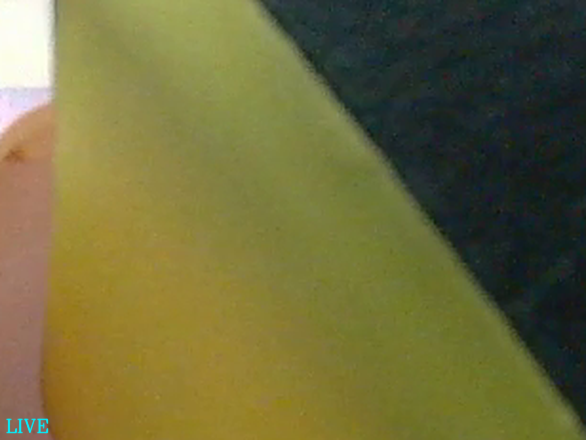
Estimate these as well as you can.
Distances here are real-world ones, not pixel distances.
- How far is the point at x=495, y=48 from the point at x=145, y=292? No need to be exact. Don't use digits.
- Two centimetres.
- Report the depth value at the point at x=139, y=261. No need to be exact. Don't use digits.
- Three centimetres.
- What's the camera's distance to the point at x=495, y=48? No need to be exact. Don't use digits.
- Three centimetres.
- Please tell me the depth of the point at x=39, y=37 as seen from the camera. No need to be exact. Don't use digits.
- Thirty centimetres.
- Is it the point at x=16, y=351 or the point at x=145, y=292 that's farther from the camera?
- The point at x=16, y=351.
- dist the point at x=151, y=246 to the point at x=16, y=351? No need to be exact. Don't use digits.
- Four centimetres.
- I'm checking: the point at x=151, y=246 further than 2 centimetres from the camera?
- Yep.
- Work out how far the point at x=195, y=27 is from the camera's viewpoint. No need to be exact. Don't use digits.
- Three centimetres.
